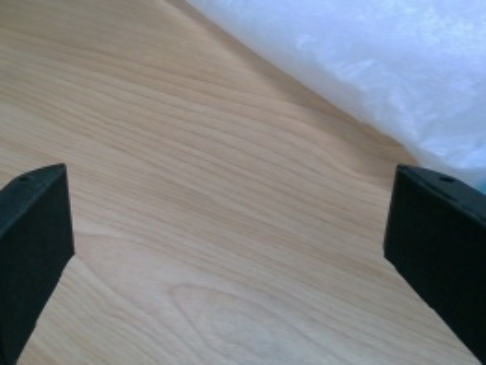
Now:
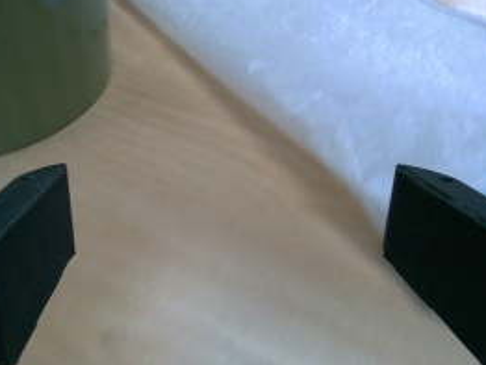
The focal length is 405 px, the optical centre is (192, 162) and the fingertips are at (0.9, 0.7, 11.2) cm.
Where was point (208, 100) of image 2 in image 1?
[256, 79]
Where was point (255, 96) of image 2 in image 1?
[304, 67]
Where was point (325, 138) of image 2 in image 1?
[378, 99]
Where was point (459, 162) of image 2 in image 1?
out of view
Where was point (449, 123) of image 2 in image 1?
out of view
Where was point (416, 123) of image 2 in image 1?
[473, 86]
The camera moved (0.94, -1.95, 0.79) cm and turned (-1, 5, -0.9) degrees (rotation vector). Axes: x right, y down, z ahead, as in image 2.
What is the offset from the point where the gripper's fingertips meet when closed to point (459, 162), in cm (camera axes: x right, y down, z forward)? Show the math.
Match in image 1: out of view, so can't triangulate
Estimated depth ≈ 19.0 cm
Right of the camera ≈ 12.7 cm
Down from the camera ≈ 0.0 cm
From the fingertips = (right, down, depth) - fingertips = (12.7, 0.0, 19.0) - (0.9, 0.7, 11.2) = (11.8, -0.7, 7.8) cm
Is that point where the fingertips would close? no
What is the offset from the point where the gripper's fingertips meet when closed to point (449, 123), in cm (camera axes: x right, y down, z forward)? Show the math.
Match in image 1: out of view, so can't triangulate
Estimated depth ≈ 21.2 cm
Right of the camera ≈ 13.6 cm
Down from the camera ≈ -2.1 cm
From the fingertips = (right, down, depth) - fingertips = (13.6, -2.1, 21.2) - (0.9, 0.7, 11.2) = (12.7, -2.8, 10.0) cm
Is that point where the fingertips would close? no
